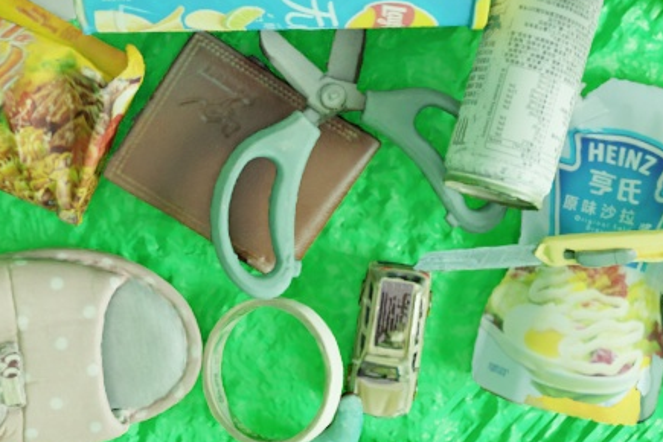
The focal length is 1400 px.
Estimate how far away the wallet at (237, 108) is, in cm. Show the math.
Edges: (149, 95), (331, 215)
Physical span across the view: about 12.1 cm
Apparent span = sqrt((331 - 149)^2 + (215 - 95)^2) = 218 px
Depth = focal length * physical span / apparent span = 1400 * 12.1 / 218 = 77.7 cm
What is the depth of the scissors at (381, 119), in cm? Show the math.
Edges: (208, 209), (505, 209)
Physical span across the view: about 16.2 cm
Apparent span = 505 - 208 = 297 px
Depth = focal length * physical span / apparent span = 1400 * 16.2 / 297 = 76.4 cm
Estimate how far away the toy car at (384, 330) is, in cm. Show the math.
Edges: (402, 264), (376, 417)
Physical span across the view: about 8.8 cm
Apparent span = sqrt((402 - 376)^2 + (417 - 264)^2) = 155 px
Depth = focal length * physical span / apparent span = 1400 * 8.8 / 155 = 79.5 cm
